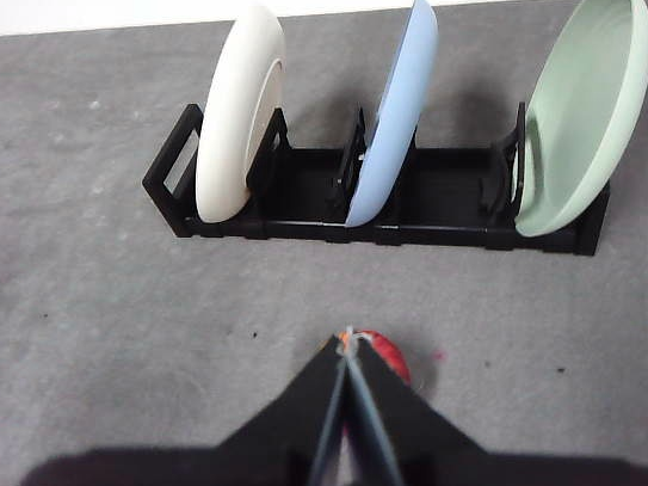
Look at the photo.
black plate rack in view	Yes
nearer the camera, the point at (381, 422) or the pale green plate seen at (585, 109)	The point at (381, 422)
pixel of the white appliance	White appliance not visible
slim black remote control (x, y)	No slim black remote control in this image
distance from the point at (639, 395) to the blue plate seen at (392, 109)	0.27 m
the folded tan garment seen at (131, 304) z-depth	Can't see any folded tan garment
